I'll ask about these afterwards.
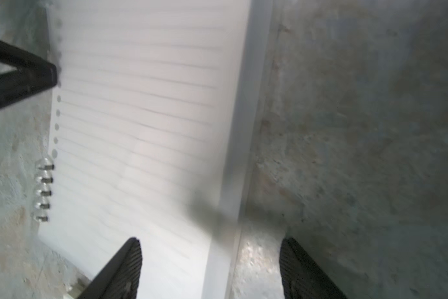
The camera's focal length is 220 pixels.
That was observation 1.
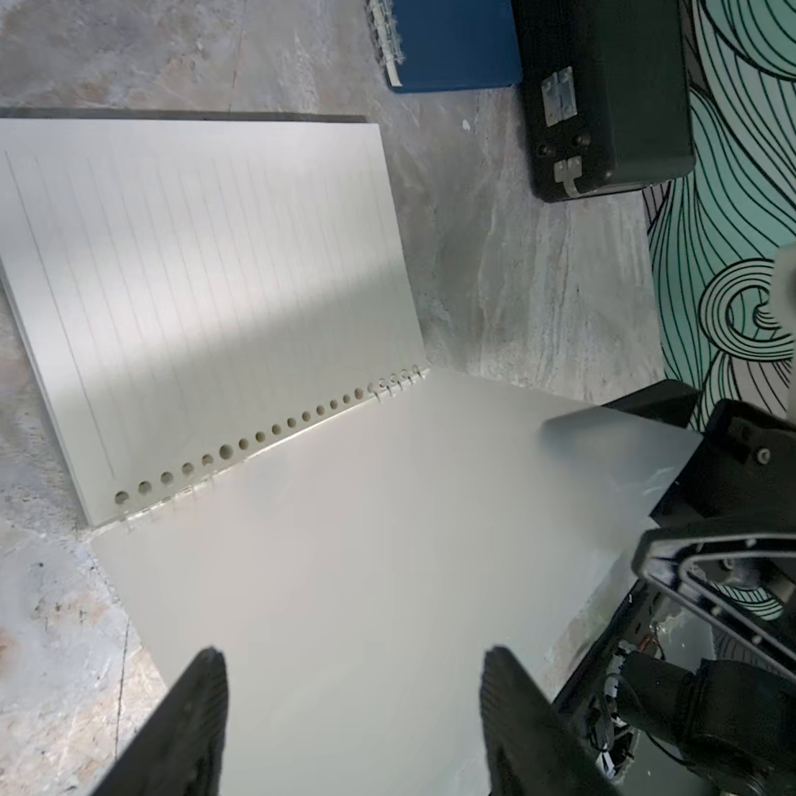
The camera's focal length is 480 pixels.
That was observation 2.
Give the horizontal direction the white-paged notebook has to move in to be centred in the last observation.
Right
